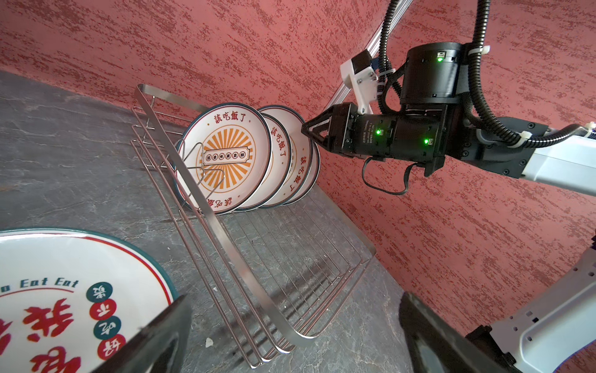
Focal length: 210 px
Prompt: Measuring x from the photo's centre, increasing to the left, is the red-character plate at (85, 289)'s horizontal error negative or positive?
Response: positive

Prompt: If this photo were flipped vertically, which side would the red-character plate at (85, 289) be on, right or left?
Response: left

